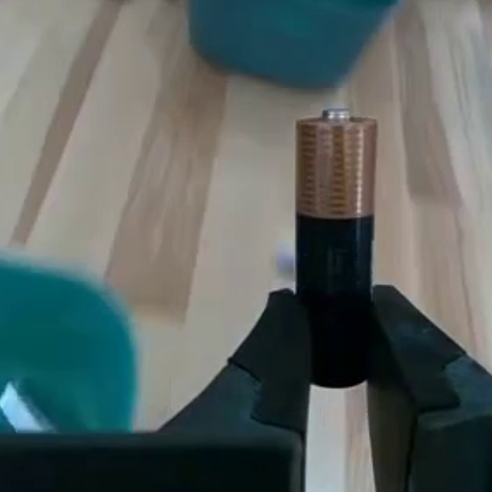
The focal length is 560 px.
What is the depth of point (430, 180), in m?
0.385
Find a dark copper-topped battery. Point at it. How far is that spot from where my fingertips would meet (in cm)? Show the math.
Where the fingertips would meet: at (315, 316), depth ~ 10.9 cm
Dark copper-topped battery: at (335, 246), depth ~ 9.5 cm
Forward = object depth - fingertip depth = 9.5 - 10.9 = -1.4 cm
Right of the fingertips ~ 0.2 cm
Down from the fingertips ~ -1.4 cm
Distance = sqrt(forward**2 + right**2 + down**2) = sqrt((-1.4)**2 + 0.2**2 + (-1.4)**2) = 2.0 cm
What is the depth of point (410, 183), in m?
0.380
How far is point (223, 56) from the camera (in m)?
0.393
